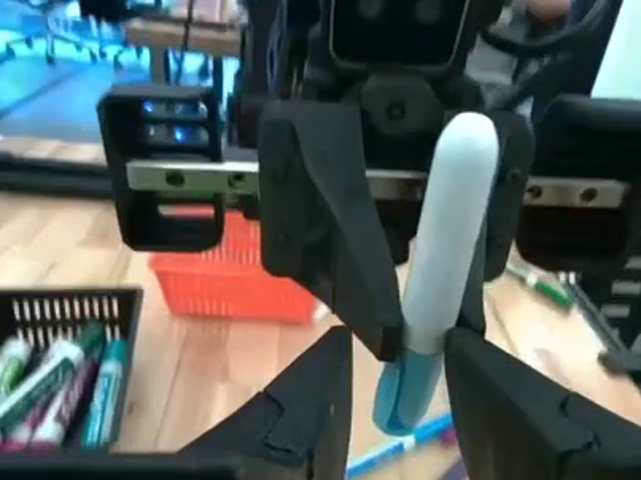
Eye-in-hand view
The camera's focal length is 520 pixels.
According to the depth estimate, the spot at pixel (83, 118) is 349.0 cm from the camera.
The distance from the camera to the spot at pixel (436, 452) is 35.8 cm.
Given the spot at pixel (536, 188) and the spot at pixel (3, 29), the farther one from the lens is the spot at pixel (3, 29).
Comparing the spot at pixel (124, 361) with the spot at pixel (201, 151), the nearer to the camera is the spot at pixel (201, 151).
